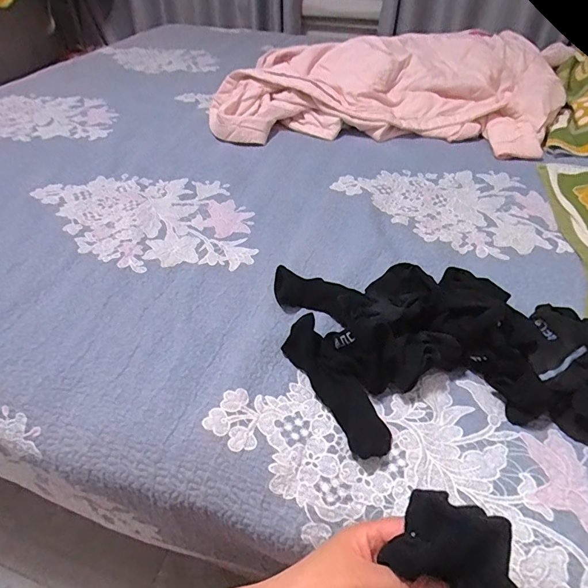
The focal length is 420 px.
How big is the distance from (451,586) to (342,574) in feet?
0.226

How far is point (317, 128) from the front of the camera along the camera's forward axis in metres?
1.031

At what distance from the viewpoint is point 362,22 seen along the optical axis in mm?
2301

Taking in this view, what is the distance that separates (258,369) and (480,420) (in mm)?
269

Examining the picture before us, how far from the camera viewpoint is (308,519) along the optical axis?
43.5 cm

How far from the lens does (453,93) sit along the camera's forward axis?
1.033 meters

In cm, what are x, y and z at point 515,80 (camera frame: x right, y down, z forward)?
(56.9, -54.8, 107.9)

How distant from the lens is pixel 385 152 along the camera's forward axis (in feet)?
3.136

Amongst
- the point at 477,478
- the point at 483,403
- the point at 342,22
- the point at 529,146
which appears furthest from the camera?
the point at 342,22

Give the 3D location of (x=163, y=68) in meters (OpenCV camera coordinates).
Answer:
(-0.436, -0.753, 1.402)

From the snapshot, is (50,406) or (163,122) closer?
(50,406)

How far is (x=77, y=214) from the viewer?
77.7 centimetres

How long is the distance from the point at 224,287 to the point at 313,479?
1.053ft

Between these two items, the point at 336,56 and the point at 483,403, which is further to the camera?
the point at 336,56

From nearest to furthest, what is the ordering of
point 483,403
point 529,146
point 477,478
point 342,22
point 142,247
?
1. point 477,478
2. point 483,403
3. point 142,247
4. point 529,146
5. point 342,22

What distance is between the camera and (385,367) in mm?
488

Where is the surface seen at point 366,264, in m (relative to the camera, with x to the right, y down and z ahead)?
(0.118, -0.047, 0.683)

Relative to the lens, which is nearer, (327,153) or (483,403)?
(483,403)

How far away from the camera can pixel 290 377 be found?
52.9 cm

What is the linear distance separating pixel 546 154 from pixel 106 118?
105.9 cm

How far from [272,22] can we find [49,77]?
4.429 ft

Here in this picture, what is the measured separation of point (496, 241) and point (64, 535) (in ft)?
3.686

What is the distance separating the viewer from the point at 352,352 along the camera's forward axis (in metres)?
0.505
